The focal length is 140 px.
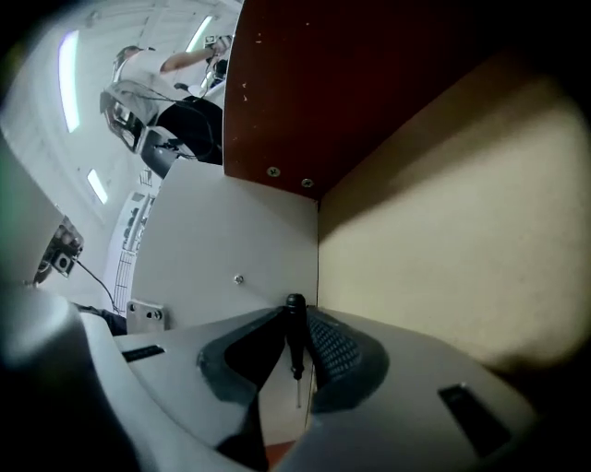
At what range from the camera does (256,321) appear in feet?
0.264

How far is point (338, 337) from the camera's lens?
0.063m

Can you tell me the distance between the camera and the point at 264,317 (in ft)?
0.289

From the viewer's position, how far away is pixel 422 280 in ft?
0.135

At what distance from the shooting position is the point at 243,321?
7.8 centimetres
